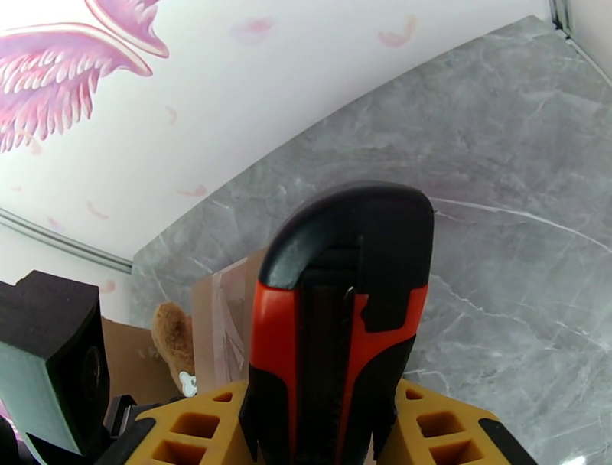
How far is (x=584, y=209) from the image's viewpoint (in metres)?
0.247

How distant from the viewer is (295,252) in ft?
0.202

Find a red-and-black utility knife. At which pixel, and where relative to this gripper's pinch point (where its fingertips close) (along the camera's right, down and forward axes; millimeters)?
(344, 305), offset (4, -34, -24)

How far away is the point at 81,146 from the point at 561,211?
2.410 ft

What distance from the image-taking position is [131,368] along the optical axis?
40.4 cm

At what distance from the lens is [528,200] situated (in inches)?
11.51

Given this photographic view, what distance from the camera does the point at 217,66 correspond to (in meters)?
0.403

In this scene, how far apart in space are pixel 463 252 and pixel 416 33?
0.323 m

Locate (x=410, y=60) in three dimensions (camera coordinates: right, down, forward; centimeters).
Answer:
(14.9, -26.8, 43.3)

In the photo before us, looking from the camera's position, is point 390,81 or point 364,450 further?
point 390,81

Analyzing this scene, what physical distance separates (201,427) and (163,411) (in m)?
0.012

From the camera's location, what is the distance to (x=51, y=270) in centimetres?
61.8

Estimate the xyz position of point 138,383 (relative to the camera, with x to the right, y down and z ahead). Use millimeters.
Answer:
(-275, 234, 401)

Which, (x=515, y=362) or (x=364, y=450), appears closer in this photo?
(x=364, y=450)

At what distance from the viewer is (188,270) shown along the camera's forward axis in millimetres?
613

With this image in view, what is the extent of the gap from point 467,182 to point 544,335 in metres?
0.196

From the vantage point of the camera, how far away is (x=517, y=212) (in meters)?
0.297

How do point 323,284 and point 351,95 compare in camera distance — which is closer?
point 323,284
